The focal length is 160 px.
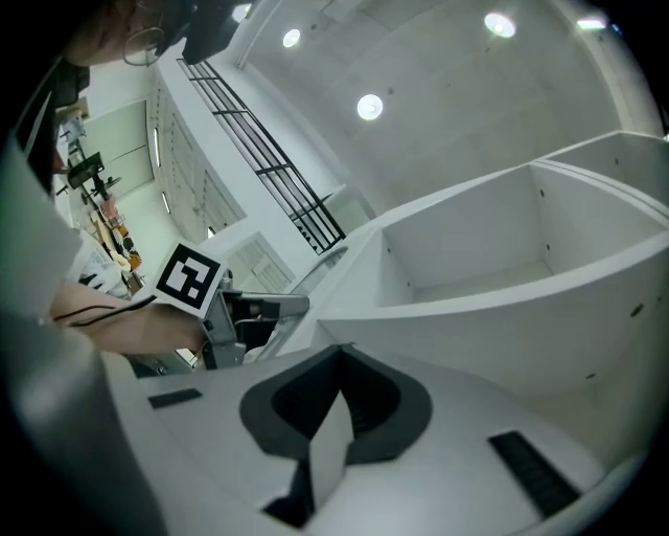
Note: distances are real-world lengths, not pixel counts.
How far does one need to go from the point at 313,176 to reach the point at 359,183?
1.144 meters

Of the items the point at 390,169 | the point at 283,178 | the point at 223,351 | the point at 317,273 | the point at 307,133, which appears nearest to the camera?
the point at 223,351

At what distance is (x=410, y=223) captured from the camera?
14.99 inches

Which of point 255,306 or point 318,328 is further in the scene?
point 318,328

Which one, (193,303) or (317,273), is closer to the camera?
(193,303)

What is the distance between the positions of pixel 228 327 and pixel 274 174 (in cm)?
270.1

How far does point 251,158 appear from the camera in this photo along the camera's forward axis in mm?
1981

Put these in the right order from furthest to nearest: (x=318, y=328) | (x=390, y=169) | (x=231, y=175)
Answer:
1. (x=390, y=169)
2. (x=231, y=175)
3. (x=318, y=328)

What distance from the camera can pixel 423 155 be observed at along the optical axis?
3299 mm

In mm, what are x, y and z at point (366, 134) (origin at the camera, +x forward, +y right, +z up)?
(3444, 720, 3493)

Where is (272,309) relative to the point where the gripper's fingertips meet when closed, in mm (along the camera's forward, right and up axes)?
(84, -79, -3)

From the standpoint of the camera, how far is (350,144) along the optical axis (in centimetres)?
347.1

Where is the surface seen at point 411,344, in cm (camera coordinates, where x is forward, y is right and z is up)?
(15.0, 7.7, -8.4)

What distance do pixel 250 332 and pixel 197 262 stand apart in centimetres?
11.3

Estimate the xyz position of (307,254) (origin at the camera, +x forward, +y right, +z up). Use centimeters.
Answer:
(198.6, -40.1, 14.2)

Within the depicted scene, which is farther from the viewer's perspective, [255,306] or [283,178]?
[283,178]

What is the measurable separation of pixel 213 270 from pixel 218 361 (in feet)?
0.355

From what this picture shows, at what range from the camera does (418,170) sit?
11.805 ft

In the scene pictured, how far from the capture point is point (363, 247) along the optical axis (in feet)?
1.165

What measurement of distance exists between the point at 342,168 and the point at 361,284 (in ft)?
12.596

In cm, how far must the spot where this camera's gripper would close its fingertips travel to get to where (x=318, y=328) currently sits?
12.5

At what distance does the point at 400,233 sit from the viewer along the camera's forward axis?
0.409 metres

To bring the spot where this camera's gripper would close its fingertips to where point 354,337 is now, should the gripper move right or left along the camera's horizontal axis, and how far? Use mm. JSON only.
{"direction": "right", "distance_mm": 28}

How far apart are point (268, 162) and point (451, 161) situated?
4195 millimetres

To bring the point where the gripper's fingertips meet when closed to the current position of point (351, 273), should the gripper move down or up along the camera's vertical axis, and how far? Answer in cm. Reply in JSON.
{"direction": "up", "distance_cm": 3.8}

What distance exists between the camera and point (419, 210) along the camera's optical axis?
1.151ft

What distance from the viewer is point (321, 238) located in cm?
257.9
